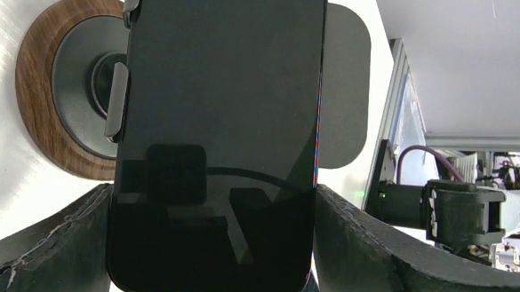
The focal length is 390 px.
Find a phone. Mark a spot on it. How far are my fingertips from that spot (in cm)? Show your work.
Where the fingertips would meet: at (215, 193), depth ≈ 14.9 cm
Phone: at (210, 224), depth ≈ 12.7 cm
Ahead = object depth - fingertip depth = 12.7 - 14.9 = -2.2 cm
Right of the fingertips ≈ -0.2 cm
Down from the fingertips ≈ 0.7 cm
Distance = √(ahead² + right² + down²) = √((-2.2)² + (-0.2)² + 0.7²) = 2.3 cm
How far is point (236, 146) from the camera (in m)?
0.129
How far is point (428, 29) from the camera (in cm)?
66.3
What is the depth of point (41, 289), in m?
0.081
